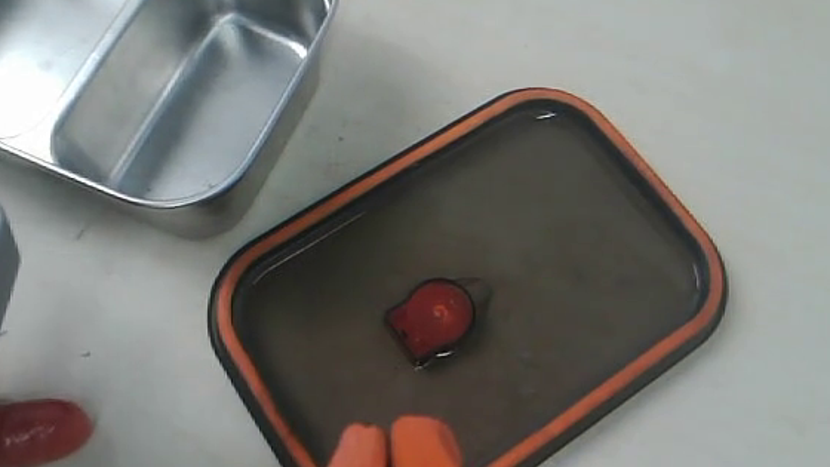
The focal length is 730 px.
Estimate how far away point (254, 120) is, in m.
0.378
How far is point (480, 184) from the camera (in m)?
0.368
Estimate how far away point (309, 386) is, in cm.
33.0
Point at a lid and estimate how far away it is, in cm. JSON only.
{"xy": [512, 275], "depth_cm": 35.2}
